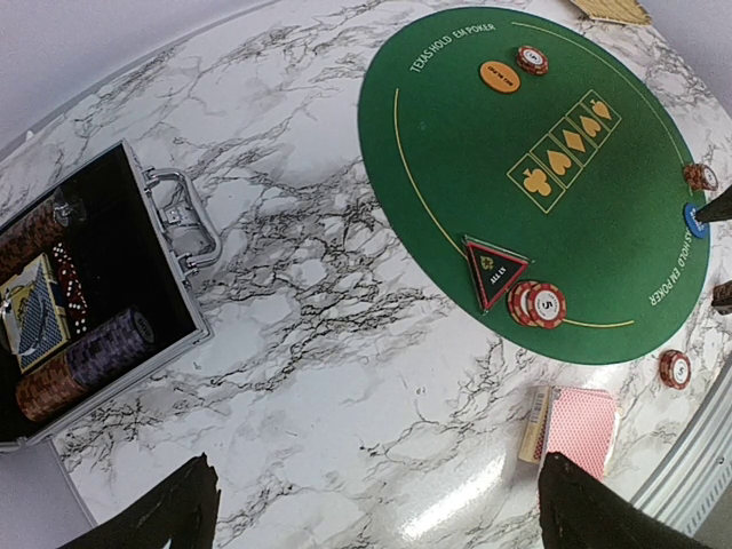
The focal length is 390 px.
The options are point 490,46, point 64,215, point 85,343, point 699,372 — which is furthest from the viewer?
point 490,46

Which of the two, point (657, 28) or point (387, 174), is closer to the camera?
point (387, 174)

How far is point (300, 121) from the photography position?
0.348m

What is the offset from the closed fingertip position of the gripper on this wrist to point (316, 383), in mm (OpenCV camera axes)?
(-45, 26, 198)

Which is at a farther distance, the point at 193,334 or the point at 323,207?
the point at 323,207

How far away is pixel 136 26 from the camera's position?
0.328 metres

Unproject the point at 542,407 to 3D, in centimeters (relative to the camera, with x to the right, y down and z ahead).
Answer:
(14.0, 10.3, 28.6)

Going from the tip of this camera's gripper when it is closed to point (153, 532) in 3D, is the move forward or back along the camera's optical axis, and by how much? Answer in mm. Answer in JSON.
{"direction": "back", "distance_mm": 32}

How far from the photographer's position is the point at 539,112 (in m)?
0.385

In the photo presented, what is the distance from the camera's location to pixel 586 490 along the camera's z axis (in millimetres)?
68

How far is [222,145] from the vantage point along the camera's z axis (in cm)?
33.3

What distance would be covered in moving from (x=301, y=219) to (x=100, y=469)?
0.945 ft

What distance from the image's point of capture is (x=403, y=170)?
343 mm

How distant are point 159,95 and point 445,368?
1.313 ft

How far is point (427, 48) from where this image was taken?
1.285 ft

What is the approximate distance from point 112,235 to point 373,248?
23.4 centimetres

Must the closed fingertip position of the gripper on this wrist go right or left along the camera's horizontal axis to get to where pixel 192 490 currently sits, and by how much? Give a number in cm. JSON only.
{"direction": "left", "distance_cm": 4.6}

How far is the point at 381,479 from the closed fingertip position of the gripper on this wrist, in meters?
0.210

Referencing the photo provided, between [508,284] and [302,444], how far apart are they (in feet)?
0.709

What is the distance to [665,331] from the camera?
0.334 metres

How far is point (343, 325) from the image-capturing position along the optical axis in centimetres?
30.4

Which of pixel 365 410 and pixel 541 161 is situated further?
pixel 541 161

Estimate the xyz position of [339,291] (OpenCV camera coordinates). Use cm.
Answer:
(-2.7, 0.7, 31.1)

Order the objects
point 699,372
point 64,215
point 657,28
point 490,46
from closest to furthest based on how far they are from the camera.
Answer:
point 64,215 < point 699,372 < point 490,46 < point 657,28

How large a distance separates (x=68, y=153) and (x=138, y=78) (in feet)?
0.388

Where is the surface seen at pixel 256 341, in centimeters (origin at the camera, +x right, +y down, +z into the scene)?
(-9.2, 4.7, 29.3)

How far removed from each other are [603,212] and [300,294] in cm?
32.2
